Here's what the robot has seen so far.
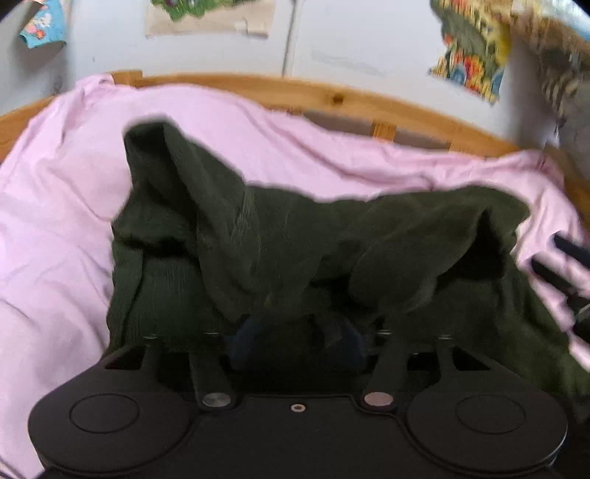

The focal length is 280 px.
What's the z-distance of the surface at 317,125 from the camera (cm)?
48.9
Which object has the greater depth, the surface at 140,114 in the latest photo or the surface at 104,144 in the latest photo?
surface at 140,114 in the latest photo
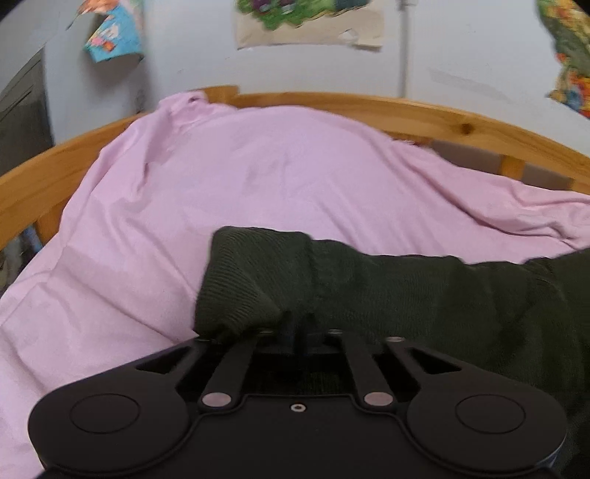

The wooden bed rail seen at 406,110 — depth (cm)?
36.7
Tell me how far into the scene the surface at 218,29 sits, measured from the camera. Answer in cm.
39.1
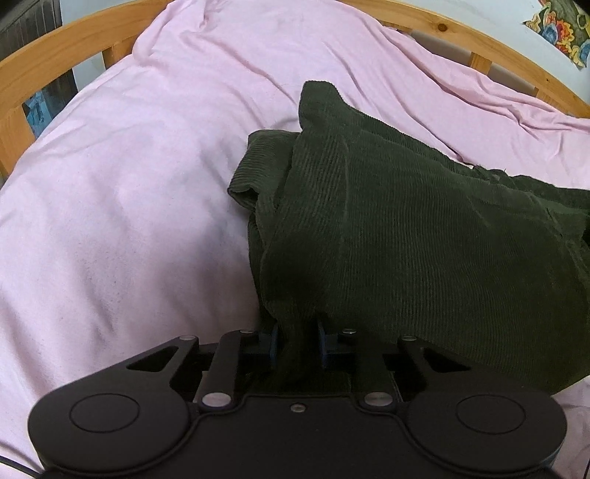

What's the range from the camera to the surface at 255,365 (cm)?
9.6
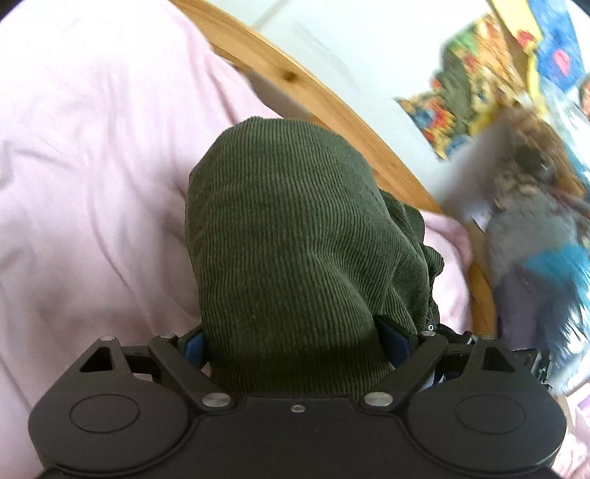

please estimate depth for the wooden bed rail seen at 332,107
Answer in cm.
44.6
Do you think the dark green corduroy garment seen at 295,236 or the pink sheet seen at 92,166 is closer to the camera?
dark green corduroy garment
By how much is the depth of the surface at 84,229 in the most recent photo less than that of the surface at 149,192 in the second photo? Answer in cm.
3.7
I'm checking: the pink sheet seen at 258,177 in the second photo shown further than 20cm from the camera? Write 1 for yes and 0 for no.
1
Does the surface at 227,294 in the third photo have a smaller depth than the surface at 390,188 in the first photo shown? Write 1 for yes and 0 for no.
1
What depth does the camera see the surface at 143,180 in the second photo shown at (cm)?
22.7
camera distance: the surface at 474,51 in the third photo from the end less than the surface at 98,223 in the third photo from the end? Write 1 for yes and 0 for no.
0
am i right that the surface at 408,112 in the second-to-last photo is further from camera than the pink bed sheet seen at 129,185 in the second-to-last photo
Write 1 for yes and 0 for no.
1
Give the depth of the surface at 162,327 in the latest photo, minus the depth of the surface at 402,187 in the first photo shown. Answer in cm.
-23.7
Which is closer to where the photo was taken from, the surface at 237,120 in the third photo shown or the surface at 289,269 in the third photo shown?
surface at 289,269 in the third photo shown
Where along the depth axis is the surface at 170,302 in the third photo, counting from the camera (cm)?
14.3
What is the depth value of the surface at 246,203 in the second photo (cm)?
23.2
